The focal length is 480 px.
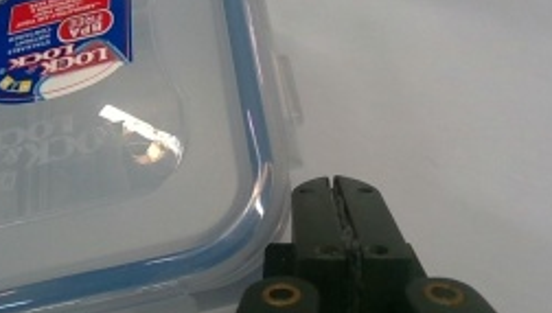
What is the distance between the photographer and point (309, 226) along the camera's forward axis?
0.281 feet

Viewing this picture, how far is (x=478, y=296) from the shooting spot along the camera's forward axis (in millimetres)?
69

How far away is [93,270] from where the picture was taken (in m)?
0.088

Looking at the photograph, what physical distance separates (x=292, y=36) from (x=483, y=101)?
68mm

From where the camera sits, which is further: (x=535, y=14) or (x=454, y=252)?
(x=535, y=14)

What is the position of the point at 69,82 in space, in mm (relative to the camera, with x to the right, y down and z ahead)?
(-49, -18, 116)

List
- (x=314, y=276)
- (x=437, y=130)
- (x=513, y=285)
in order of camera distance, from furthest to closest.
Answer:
(x=437, y=130)
(x=513, y=285)
(x=314, y=276)

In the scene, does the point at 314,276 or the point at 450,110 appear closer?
the point at 314,276

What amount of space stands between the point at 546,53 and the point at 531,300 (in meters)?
0.080

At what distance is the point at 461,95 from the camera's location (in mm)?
149

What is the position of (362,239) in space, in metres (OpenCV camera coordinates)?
(0.015, 0.014, 0.080)

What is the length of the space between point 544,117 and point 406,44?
0.161ft

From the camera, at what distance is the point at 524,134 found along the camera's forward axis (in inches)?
5.48

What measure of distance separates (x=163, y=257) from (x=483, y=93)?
0.111 meters

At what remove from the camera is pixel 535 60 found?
150 mm

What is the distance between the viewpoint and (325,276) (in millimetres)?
75

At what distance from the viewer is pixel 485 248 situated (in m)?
0.126

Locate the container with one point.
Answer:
(58, 134)
